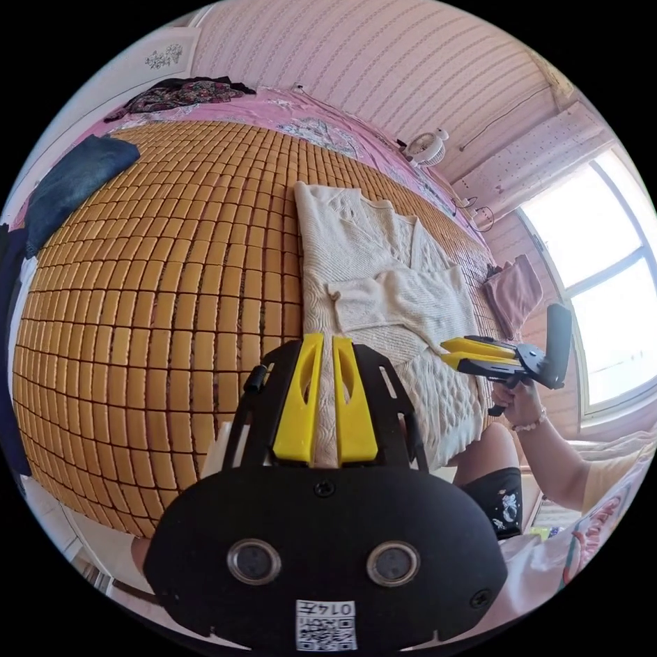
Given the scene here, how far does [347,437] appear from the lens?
0.209 ft

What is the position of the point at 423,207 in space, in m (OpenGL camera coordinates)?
(0.321, 0.416, -0.554)

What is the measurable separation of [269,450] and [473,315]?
1.775 feet

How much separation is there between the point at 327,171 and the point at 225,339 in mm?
420

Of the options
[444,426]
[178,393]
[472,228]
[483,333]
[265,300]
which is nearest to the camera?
[178,393]

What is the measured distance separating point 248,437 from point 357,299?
0.215 m

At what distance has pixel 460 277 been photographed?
17.63 inches

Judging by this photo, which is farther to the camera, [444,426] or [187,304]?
[444,426]

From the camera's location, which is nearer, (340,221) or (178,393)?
(178,393)

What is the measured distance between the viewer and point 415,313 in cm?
29.6

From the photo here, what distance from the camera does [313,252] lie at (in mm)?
243

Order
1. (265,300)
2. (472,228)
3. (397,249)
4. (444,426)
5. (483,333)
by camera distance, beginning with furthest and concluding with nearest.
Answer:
(472,228) > (483,333) > (397,249) > (444,426) > (265,300)

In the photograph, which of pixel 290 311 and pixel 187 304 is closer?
pixel 187 304

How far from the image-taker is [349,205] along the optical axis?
32.9 centimetres

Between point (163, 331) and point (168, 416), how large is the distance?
0.078m

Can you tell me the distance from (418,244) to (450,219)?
1.651 ft

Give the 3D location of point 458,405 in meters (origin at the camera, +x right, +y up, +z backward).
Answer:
(0.228, -0.135, -0.285)

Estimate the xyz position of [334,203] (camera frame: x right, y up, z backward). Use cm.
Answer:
(1.0, 22.2, -30.9)

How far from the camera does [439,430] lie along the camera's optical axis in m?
0.248

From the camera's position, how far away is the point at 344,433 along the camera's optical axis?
2.56 inches

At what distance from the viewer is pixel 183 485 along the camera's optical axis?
0.359 feet

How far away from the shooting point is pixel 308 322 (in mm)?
208

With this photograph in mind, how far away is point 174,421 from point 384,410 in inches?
6.81
